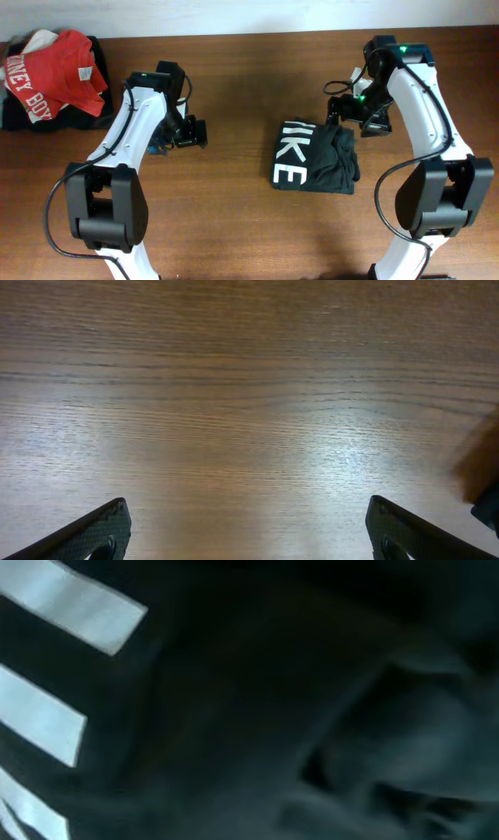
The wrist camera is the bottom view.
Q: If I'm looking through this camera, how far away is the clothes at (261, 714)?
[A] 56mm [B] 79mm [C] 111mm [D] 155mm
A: [D]
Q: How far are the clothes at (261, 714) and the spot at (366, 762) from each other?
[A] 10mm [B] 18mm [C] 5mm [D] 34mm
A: [D]
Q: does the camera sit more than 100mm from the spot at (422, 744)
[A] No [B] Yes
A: [B]
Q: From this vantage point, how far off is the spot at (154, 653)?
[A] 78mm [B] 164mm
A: [B]
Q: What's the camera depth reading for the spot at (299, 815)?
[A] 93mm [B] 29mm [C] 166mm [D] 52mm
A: [C]
